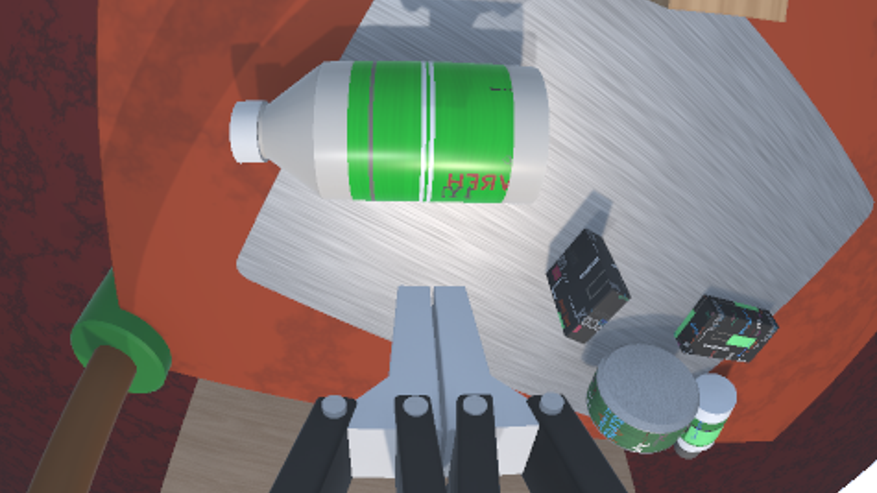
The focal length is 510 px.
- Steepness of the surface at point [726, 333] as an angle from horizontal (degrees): 0
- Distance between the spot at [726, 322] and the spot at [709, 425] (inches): 4.5
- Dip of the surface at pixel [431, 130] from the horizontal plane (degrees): 25
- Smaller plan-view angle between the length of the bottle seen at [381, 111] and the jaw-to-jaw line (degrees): 0
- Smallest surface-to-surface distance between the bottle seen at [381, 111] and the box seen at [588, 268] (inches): 2.6
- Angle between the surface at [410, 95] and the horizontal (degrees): 51
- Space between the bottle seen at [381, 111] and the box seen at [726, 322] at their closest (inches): 7.7
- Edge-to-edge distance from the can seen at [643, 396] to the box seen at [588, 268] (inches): 2.8
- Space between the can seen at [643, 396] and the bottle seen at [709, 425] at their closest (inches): 1.6
